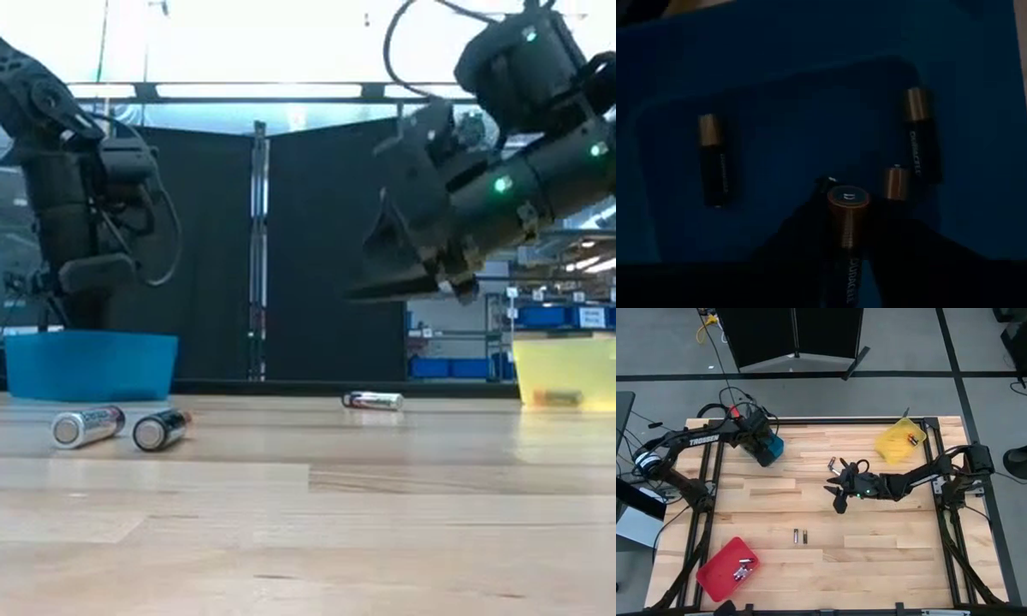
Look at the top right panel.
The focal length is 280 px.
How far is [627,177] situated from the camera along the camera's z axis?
156 mm

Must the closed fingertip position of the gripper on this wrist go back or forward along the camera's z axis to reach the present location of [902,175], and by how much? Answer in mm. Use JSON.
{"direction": "forward", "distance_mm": 27}

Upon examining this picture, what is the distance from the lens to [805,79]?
0.483 feet

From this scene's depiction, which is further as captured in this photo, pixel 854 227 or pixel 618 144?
pixel 618 144

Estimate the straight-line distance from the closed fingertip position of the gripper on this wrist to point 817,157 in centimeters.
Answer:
4.5

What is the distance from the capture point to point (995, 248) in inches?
5.47

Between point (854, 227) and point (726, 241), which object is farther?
point (726, 241)

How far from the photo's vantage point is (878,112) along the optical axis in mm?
145

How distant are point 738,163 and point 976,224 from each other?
0.130m

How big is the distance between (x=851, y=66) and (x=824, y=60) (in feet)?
0.046

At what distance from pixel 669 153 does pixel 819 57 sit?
9.8 centimetres

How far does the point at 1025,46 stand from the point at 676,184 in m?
0.199

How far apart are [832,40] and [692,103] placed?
82 millimetres

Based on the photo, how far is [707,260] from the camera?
15.5 centimetres

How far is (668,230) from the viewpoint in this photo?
0.157m

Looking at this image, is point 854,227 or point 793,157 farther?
point 793,157

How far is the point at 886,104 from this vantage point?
145 millimetres

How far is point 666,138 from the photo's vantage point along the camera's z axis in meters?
0.153

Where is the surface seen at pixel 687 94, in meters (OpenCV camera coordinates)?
(-0.073, -0.033, 0.151)

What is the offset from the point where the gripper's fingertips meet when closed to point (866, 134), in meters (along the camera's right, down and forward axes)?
(0.014, -0.031, 0.036)

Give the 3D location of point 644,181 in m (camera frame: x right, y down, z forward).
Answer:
(-0.101, 0.016, 0.156)

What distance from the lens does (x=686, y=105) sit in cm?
15.1

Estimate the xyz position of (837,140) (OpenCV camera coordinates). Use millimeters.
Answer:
(8, -7, 147)

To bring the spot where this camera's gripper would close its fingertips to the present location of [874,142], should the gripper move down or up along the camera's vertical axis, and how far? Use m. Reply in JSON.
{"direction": "up", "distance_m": 0.026}

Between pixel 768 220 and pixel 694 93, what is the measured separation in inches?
3.19
